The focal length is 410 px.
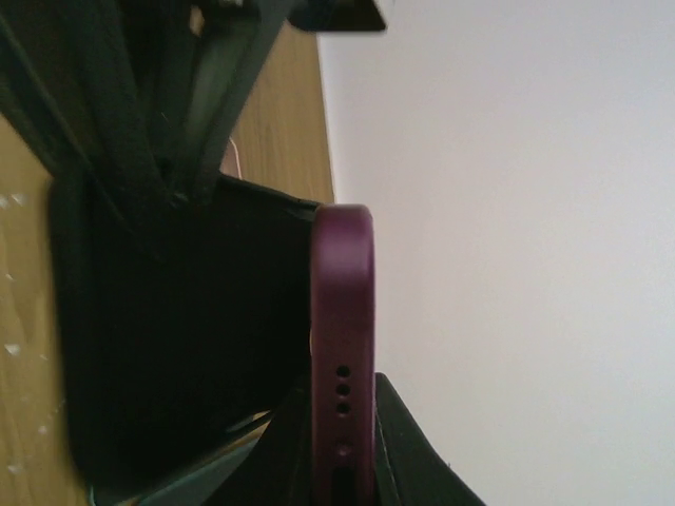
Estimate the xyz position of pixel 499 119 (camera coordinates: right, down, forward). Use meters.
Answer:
(0.187, -0.158, 0.480)

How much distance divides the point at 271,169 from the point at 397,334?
10.83 inches

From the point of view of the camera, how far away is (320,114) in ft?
1.80

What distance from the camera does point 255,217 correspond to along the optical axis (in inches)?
5.52

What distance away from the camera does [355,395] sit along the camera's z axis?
0.206ft

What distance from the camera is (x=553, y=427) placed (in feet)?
1.54

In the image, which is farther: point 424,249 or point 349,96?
point 349,96

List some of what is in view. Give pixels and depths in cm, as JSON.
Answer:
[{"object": "purple phone case", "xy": [343, 317], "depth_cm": 6.2}]

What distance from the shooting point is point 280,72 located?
0.48 m

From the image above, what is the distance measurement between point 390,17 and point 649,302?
0.46 metres

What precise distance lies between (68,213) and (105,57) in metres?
0.03

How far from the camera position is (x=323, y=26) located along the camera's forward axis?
0.498ft

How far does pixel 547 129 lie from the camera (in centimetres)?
45.5

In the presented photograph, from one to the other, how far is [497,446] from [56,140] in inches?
21.73

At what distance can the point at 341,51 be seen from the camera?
57.7 cm

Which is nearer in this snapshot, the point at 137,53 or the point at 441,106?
the point at 137,53

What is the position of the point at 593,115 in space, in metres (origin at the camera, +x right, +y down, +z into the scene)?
(0.269, -0.148, 0.433)

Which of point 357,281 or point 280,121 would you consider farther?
point 280,121
